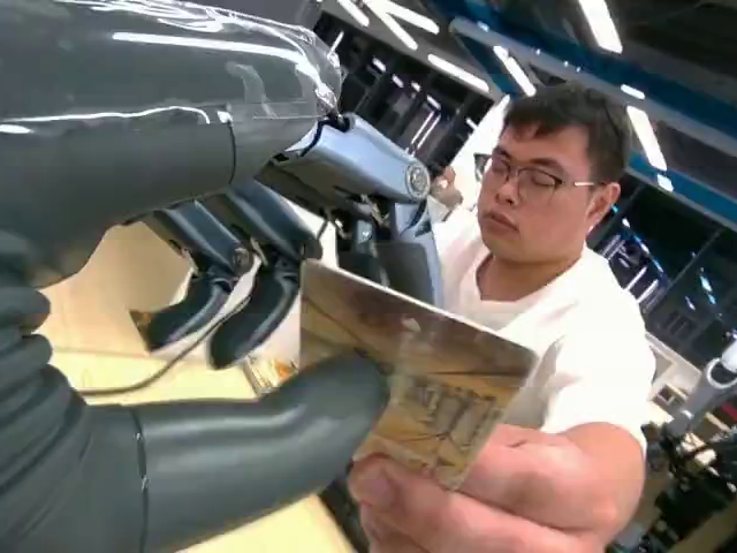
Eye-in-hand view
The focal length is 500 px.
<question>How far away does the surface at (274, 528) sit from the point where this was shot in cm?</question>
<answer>Measured from the camera, the surface at (274, 528) is 41 cm away.</answer>
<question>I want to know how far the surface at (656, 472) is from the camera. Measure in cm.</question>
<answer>Looking through the camera, the surface at (656, 472) is about 162 cm away.</answer>
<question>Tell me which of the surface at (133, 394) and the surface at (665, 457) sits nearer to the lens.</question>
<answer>Of the surface at (133, 394) and the surface at (665, 457), the lower depth value goes to the surface at (133, 394).</answer>
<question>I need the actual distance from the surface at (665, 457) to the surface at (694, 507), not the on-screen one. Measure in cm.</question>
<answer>A straight line from the surface at (665, 457) to the surface at (694, 507) would be 16 cm long.</answer>
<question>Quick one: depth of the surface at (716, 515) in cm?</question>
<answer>The surface at (716, 515) appears at a camera distance of 150 cm.</answer>
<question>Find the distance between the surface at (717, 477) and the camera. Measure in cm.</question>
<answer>The scene depth at the surface at (717, 477) is 151 cm.</answer>
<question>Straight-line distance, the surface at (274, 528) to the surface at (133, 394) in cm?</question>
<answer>The distance of the surface at (274, 528) from the surface at (133, 394) is about 17 cm.</answer>
